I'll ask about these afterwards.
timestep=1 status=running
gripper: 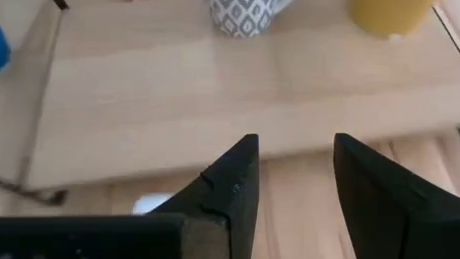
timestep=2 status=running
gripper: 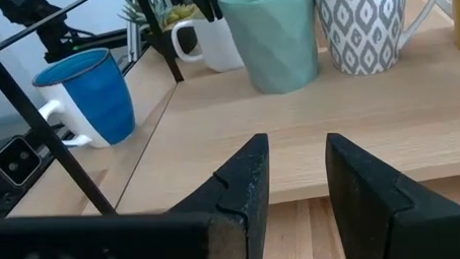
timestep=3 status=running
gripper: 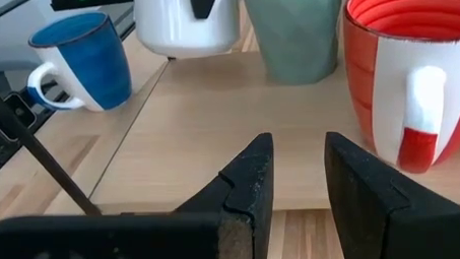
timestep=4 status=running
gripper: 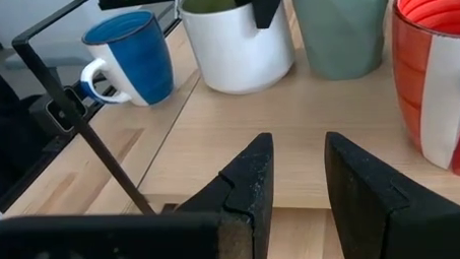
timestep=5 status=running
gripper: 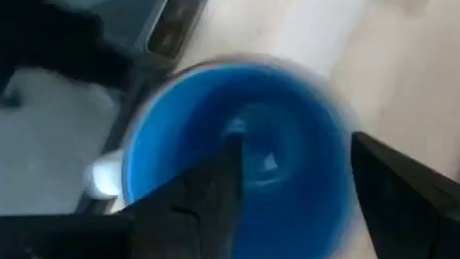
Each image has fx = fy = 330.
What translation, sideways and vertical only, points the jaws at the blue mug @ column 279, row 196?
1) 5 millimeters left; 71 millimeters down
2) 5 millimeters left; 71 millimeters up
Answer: 1
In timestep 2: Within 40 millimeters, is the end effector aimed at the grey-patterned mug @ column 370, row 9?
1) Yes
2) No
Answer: 2
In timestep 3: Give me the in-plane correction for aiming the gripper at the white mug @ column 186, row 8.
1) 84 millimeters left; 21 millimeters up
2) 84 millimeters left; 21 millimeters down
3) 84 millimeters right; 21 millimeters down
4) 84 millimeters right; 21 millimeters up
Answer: 1
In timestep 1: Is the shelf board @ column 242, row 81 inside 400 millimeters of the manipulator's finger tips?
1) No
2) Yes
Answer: 2
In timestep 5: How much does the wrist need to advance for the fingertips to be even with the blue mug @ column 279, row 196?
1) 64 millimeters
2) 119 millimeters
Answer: 1
